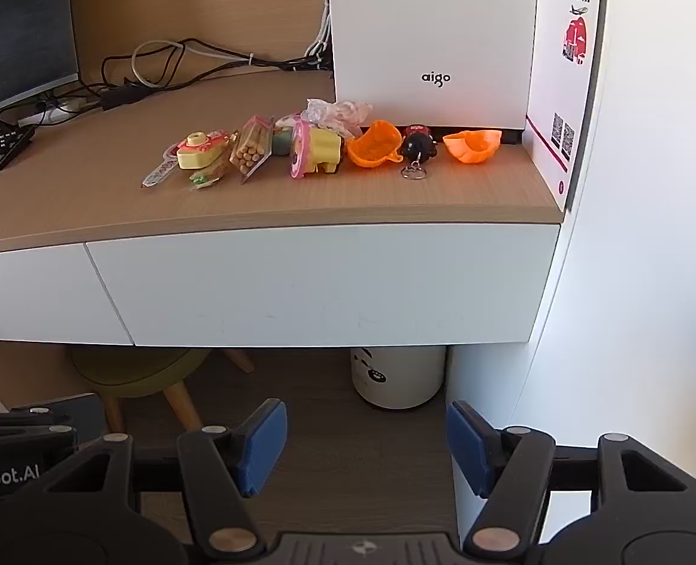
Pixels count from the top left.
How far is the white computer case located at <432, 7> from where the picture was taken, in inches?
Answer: 15.3 inches
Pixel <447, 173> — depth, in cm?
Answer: 43.2 centimeters
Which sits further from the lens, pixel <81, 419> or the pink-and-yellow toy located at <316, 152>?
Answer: the pink-and-yellow toy located at <316, 152>
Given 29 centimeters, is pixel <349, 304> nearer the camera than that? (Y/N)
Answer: N
